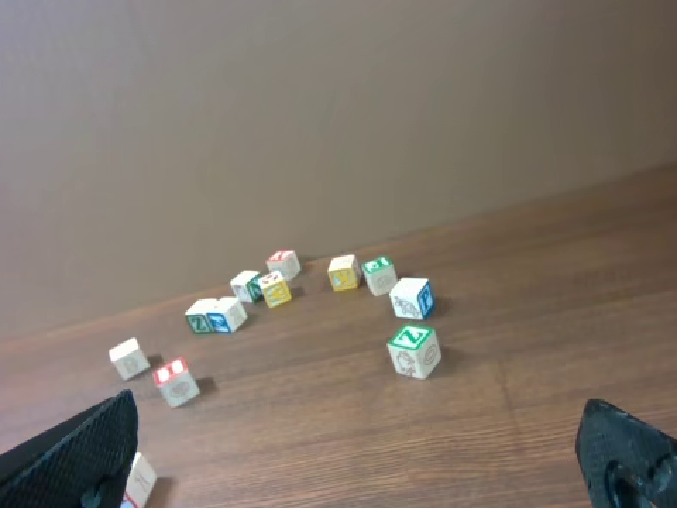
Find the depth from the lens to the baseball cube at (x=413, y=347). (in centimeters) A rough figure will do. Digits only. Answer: 36
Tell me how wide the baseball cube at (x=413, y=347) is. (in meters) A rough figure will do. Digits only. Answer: 0.04
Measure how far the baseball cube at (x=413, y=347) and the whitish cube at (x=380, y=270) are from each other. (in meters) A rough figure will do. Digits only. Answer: 0.15
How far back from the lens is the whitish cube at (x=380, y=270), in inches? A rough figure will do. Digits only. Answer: 20
